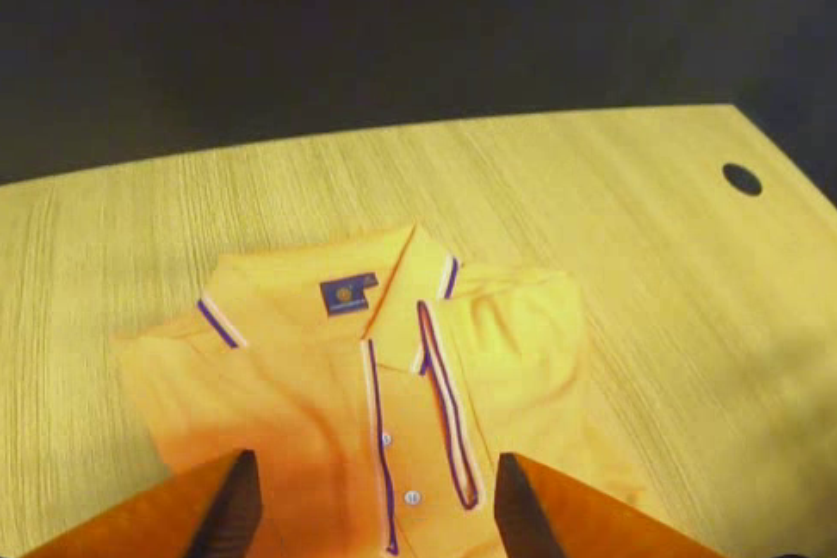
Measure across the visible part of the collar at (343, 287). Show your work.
Real size ≈ 15.6 cm
Opposite edges: (215, 268), (433, 301)
Size in the image = √((433 − 215)² + (301 − 268)²) = 220 px
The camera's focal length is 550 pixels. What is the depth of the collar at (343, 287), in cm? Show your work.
Distance from the camera = focal length × real size / size in the image = 550 × 15.6 / 220 = 39.0 cm
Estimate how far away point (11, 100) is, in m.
0.352
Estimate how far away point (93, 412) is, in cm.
30.1
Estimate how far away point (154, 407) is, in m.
0.306
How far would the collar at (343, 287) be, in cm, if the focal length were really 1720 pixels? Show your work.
Distance from the camera = focal length × real size / size in the image = 1720 × 15.6 / 220 = 122.0 cm
